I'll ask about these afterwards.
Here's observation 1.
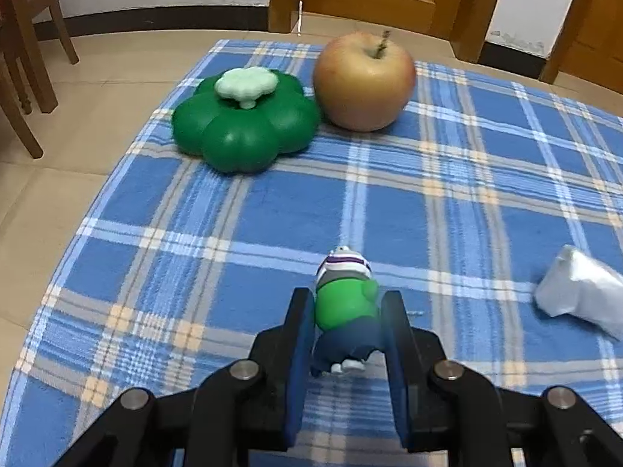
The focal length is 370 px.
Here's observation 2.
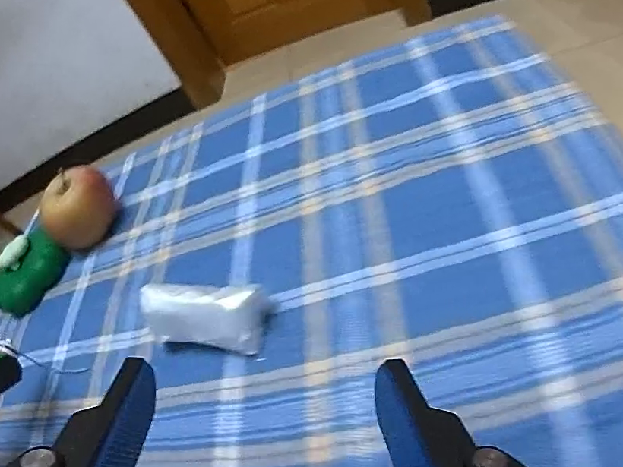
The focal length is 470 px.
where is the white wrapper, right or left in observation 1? right
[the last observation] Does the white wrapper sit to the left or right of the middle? left
